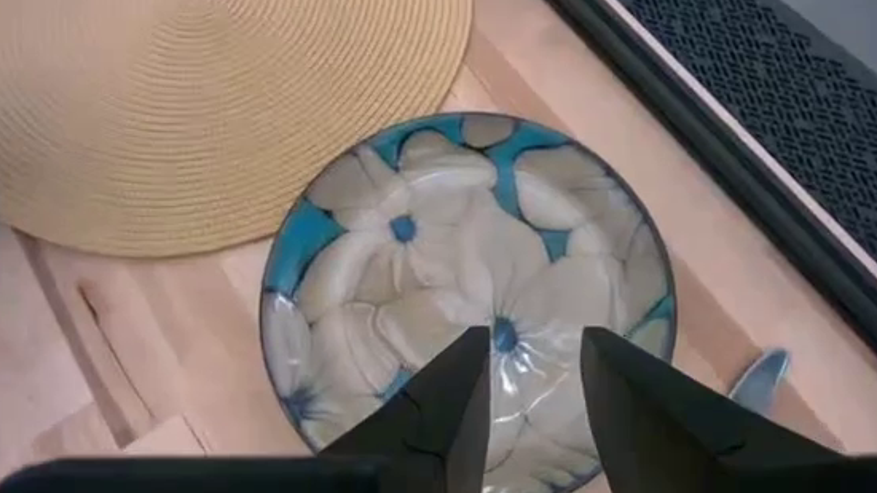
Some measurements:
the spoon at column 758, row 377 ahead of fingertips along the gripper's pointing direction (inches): 5.7
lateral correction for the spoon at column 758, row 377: right
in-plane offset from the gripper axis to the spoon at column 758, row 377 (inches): right 5.4, down 4.1
